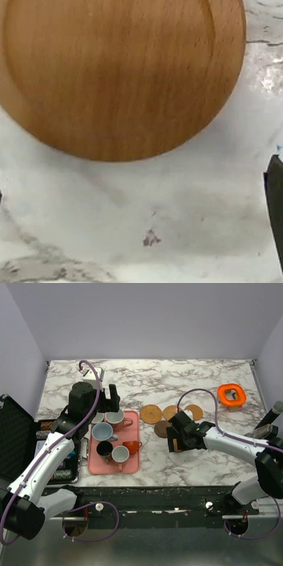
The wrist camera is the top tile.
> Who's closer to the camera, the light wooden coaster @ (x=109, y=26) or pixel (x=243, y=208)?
the light wooden coaster @ (x=109, y=26)
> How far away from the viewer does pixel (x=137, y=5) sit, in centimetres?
~14.9 centimetres
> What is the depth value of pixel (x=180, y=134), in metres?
~0.168 metres
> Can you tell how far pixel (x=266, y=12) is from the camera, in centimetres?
~15.5 centimetres
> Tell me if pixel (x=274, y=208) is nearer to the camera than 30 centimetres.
yes
